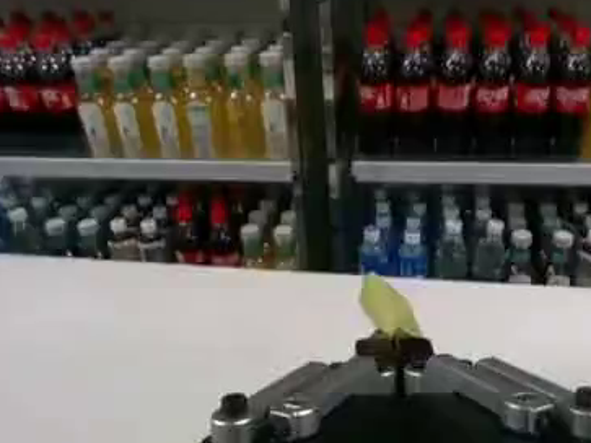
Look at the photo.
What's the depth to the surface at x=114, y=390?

41.2 centimetres.

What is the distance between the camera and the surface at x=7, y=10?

138.1 centimetres.

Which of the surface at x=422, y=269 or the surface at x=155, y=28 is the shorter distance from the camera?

The surface at x=422, y=269.

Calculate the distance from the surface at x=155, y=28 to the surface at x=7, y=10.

36.6 centimetres.

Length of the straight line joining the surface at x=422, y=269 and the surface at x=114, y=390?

73.0 centimetres.

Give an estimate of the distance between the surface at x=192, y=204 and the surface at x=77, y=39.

38.4 centimetres.

